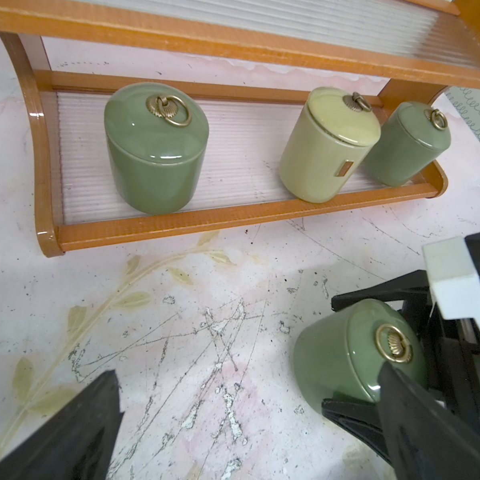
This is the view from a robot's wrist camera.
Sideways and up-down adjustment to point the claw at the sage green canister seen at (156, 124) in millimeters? The offset is 65 mm to the left and 67 mm up.
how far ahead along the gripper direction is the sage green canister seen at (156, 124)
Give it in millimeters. That'd be 136 mm.
